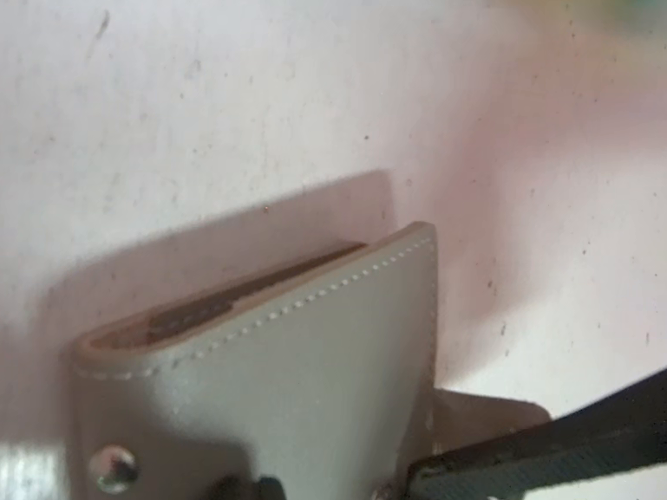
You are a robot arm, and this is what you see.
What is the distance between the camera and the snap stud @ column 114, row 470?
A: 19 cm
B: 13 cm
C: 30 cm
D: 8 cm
D
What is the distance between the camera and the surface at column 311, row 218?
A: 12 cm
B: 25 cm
A
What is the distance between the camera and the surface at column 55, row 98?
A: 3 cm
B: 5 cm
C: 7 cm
C
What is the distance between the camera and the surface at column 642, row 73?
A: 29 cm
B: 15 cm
A
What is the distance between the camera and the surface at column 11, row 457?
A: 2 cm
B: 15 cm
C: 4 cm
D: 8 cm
D
